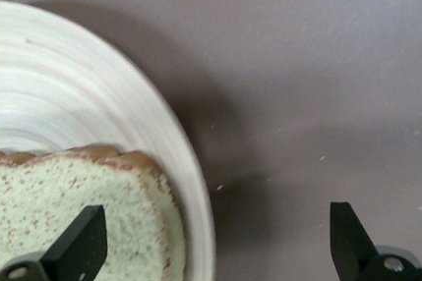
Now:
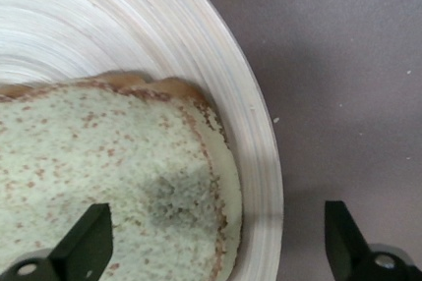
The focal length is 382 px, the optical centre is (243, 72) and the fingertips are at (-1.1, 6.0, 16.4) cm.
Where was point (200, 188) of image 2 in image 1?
[150, 236]
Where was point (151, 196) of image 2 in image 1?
[117, 242]
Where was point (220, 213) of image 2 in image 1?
[165, 256]
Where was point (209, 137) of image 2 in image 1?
[159, 198]
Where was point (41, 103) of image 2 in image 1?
[39, 169]
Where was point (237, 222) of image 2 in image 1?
[180, 264]
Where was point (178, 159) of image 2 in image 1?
[136, 214]
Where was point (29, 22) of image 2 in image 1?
[33, 105]
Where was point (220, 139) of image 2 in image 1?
[169, 199]
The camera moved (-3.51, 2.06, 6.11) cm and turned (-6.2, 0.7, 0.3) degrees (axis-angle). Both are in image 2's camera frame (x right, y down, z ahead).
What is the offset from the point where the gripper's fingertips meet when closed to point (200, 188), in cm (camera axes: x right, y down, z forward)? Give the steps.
Match in image 1: (150, 236)
Lens distortion: small
Without the rotation = (150, 236) rotated by (6.2, -0.7, -0.3) degrees = (150, 190)
Disparity in x = 150 - 200 = -50 px
Pixels from centre = 150 - 243 = -93 px
Depth = (focal length * move right - pixels from centre * move ahead) / disparity = (382 * (-3.51) - (-93) * 6.11) / (-50) = (-1340.82 - (-568.23)) / (-50) = -772.59 / (-50) = 15.5 cm
Right of the camera = (x - centre x) * depth / focal length = (200 - 243) * 15.5 / 382 = -1.7 cm
Down from the camera = (y - centre y) * depth / focal length = (188 - 72) * 15.5 / 382 = 4.7 cm
Offset = (right, down, depth) - fingertips = (-1.7, 4.7, 15.5) - (-1.1, 6.0, 16.4) = (-0.6, -1.3, -0.9) cm
Would the fingertips close on that exact spot? maybe
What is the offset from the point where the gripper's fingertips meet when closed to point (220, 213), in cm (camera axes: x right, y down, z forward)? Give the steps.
Match in image 1: (165, 256)
Lens distortion: small
Without the rotation = (165, 256) rotated by (6.2, -0.7, -0.3) degrees = (165, 208)
Disparity in x = 165 - 220 = -55 px
Pixels from centre = 165 - 243 = -78 px
Depth = (focal length * move right - pixels from centre * move ahead) / disparity = (382 * (-3.51) - (-78) * 6.11) / (-55) = (-1340.82 - (-476.58)) / (-55) = -864.24 / (-55) = 15.7 cm
Right of the camera = (x - centre x) * depth / focal length = (220 - 243) * 15.7 / 382 = -0.9 cm
Down from the camera = (y - centre y) * depth / focal length = (213 - 72) * 15.7 / 382 = 5.8 cm
Offset = (right, down, depth) - fingertips = (-0.9, 5.8, 15.7) - (-1.1, 6.0, 16.4) = (0.2, -0.2, -0.7) cm
Would the fingertips close on that exact spot? yes
